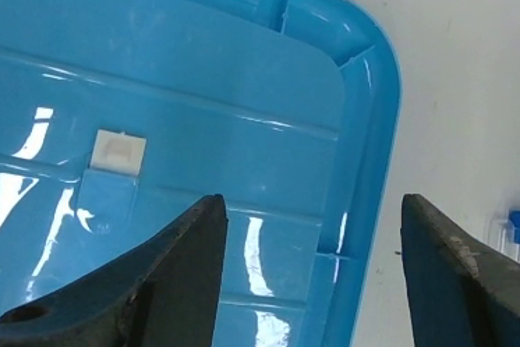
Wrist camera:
(1) Hey, is the blue lid at x=36, y=20 within 290 mm of your fingertips right now? True or false?
Solution: True
